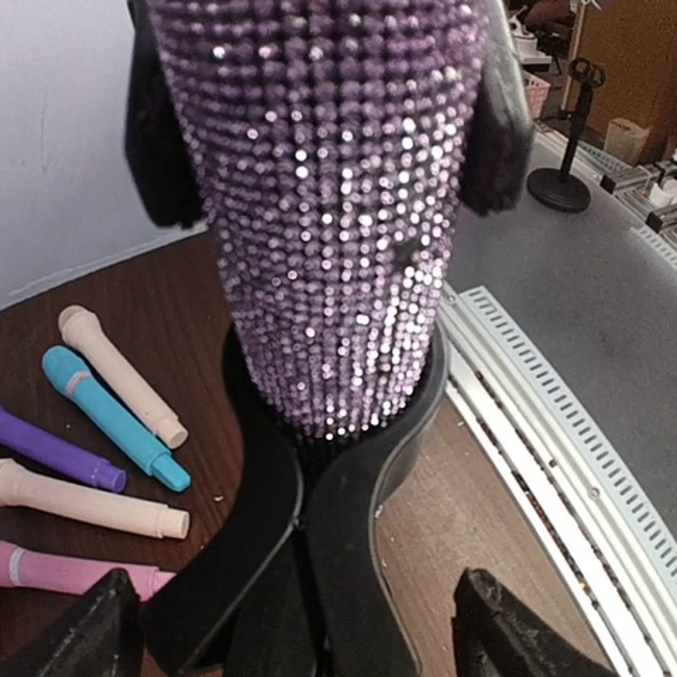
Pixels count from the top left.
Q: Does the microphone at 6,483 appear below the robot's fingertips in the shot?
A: No.
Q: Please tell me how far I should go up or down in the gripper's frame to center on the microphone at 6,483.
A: Down: 19.5 centimeters.
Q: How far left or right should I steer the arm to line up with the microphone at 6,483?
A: Left: 28.7 centimeters.
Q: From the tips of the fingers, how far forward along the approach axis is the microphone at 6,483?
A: Around 24.6 centimeters.
